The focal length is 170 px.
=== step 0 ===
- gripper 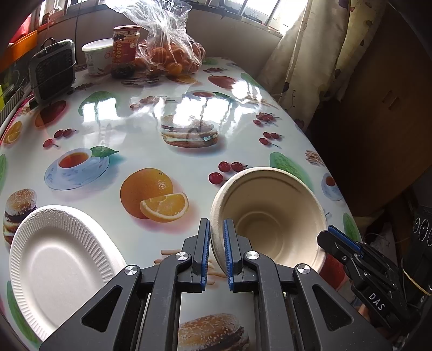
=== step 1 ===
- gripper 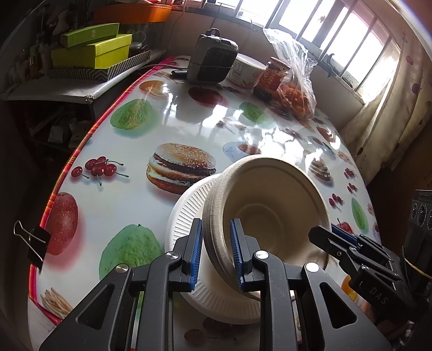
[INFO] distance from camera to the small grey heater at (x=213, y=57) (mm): 302
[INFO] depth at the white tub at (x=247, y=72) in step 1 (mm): 401
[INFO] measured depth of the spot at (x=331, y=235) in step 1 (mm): 121
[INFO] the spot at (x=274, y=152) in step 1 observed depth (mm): 307
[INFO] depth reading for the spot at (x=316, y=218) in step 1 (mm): 152
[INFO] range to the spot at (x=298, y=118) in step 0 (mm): 534
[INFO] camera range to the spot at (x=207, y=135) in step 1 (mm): 270
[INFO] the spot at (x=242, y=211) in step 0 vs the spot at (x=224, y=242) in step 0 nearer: spot at (x=224, y=242) in step 0
